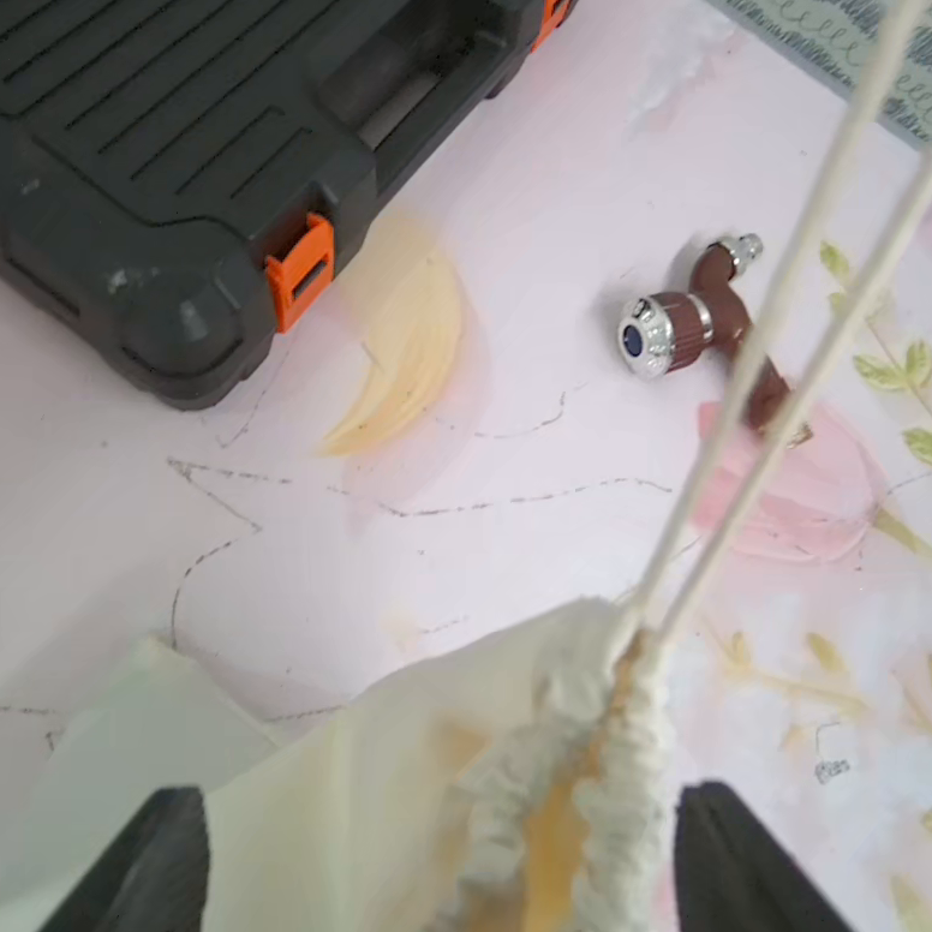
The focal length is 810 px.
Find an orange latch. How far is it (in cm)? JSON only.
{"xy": [299, 274], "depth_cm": 34.7}
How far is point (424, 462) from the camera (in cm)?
38.0
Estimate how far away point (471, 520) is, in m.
0.372
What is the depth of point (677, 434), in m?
0.410
